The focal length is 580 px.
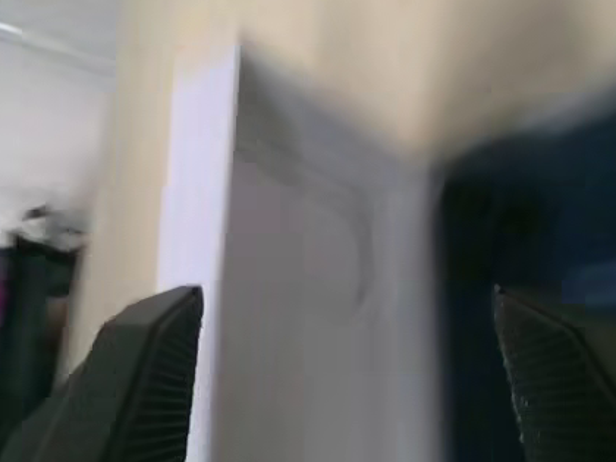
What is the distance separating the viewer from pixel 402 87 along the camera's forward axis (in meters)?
0.195

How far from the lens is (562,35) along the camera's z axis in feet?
0.485

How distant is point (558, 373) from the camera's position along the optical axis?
0.249 feet

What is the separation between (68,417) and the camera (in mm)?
61

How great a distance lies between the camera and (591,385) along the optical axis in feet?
0.221

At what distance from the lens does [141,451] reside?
2.49 inches

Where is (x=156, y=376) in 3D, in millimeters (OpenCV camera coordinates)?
(-19, 18, 70)

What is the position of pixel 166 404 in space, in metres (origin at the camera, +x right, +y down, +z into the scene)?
(-0.018, 0.022, 0.073)

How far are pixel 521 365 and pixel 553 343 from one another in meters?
0.013

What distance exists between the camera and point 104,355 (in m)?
0.070

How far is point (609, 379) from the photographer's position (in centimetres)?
6.6

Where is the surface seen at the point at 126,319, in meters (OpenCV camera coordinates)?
(-0.026, 0.012, 0.080)

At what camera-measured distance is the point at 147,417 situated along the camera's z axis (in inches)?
2.59
